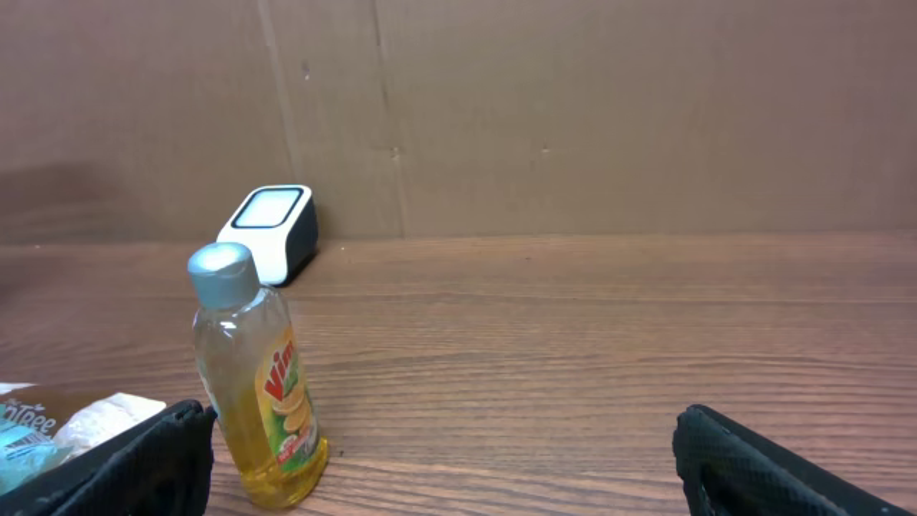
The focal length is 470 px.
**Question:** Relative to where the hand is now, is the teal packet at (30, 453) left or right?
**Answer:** Left

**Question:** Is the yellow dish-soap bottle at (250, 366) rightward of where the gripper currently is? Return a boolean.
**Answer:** False

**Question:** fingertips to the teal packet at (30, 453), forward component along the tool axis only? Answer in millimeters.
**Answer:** Approx. 140 mm

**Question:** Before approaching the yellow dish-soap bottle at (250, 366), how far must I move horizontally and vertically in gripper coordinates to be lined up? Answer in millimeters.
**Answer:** 110 mm to the left and 85 mm down

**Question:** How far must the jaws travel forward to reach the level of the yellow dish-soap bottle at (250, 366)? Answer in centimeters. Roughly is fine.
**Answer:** Approx. 13 cm

